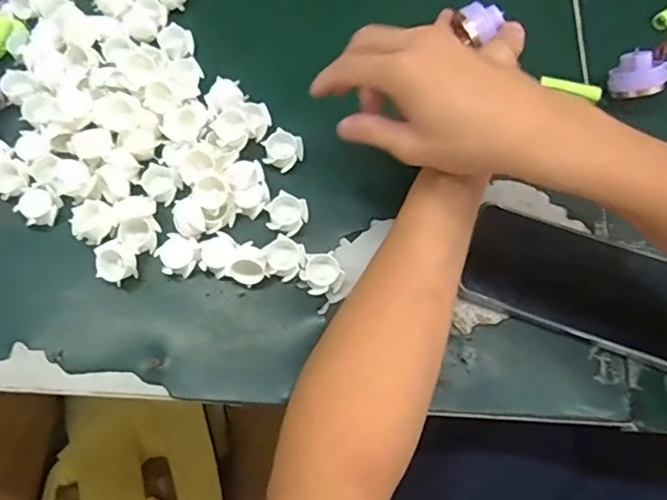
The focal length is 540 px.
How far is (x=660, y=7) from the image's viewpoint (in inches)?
20.20

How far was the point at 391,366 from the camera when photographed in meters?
0.327

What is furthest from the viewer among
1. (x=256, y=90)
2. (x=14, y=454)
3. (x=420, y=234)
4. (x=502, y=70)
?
(x=14, y=454)

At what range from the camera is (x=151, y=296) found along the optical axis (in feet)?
1.314

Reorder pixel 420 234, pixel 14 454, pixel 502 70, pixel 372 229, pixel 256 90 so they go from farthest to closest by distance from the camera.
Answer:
pixel 14 454, pixel 256 90, pixel 372 229, pixel 420 234, pixel 502 70

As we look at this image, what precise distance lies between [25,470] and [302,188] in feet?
2.219

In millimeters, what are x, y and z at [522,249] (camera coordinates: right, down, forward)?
(149, 0, 439)

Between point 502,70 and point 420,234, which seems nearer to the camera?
point 502,70

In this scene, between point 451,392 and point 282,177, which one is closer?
point 451,392

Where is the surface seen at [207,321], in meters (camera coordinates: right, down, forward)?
(-0.094, 0.053, 0.394)

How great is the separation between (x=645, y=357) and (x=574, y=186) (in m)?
0.164

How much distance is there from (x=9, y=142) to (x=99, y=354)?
0.193 metres

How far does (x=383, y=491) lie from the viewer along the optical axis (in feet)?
0.989

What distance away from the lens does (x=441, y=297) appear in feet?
1.160

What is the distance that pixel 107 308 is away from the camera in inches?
15.60

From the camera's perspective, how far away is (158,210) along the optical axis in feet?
1.355

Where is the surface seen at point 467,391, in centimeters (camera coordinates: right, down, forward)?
(9.4, 10.0, 38.5)

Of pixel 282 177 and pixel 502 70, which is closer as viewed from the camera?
pixel 502 70

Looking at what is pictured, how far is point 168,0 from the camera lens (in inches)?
18.53

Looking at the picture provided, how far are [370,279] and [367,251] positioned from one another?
0.248ft

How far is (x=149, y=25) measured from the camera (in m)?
0.458

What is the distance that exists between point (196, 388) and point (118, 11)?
1.077 ft

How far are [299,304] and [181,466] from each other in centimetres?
62.3
